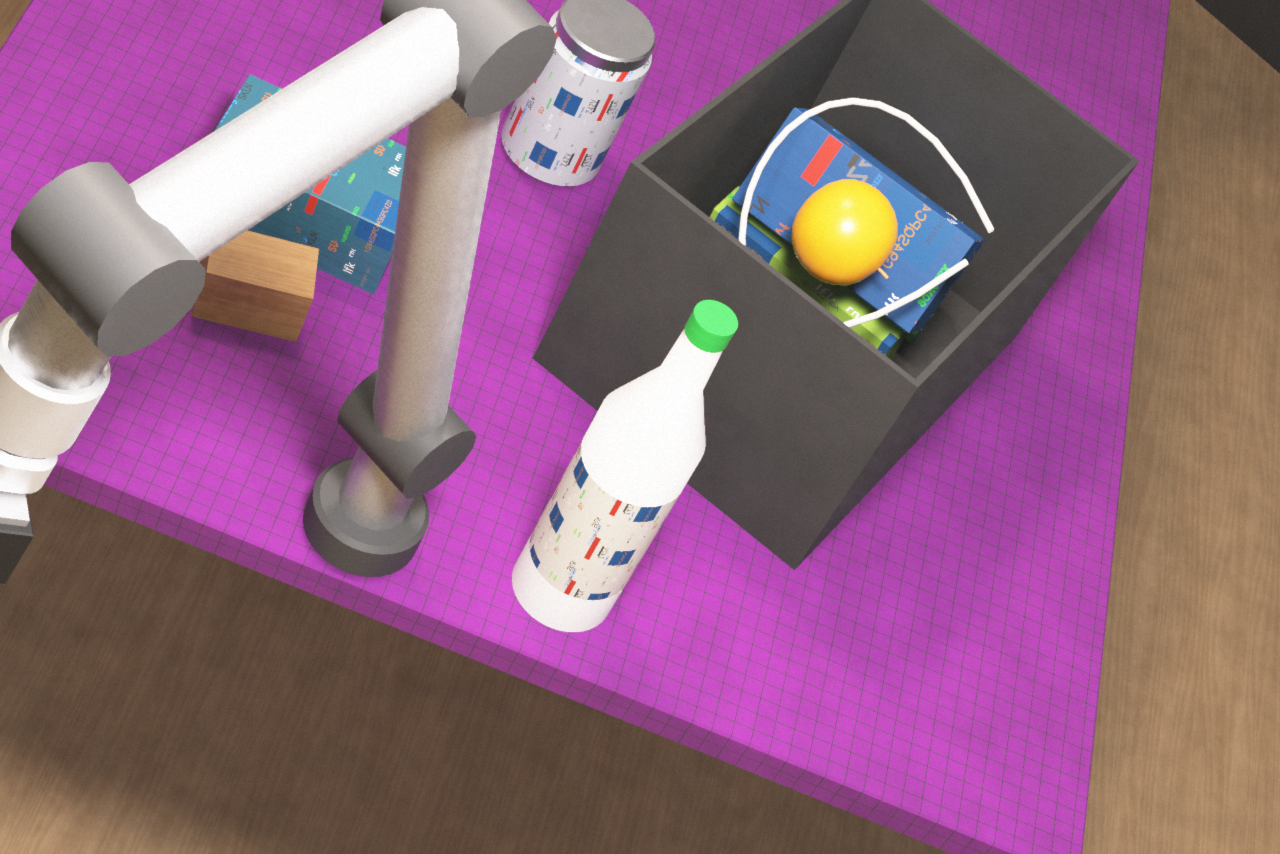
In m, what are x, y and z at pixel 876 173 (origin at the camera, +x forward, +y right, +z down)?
(1.982, 0.181, -0.194)

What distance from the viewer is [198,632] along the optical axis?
9.081 ft

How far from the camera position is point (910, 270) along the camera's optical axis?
1.98 m

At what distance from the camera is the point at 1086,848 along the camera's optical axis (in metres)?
3.02

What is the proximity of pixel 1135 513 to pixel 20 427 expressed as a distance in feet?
7.67

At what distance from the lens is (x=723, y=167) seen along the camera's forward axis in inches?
81.82

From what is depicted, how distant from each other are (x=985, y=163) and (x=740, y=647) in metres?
0.50

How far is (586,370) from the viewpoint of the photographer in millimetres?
1970

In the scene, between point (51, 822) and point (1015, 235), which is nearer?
point (1015, 235)

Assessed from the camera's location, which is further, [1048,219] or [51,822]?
[51,822]

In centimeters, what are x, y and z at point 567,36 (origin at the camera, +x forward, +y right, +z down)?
(202.9, -5.7, -30.6)

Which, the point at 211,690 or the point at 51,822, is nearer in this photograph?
the point at 51,822

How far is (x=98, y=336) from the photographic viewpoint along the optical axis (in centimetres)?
122.2

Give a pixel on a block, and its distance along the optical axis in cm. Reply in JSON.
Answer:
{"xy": [259, 285], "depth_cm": 187.6}

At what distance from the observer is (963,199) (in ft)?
7.11

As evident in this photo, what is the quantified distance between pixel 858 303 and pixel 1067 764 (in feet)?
1.28

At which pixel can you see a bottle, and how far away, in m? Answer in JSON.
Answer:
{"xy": [622, 482], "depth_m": 1.718}

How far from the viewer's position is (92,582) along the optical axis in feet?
9.05

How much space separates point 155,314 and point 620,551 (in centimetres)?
58.5
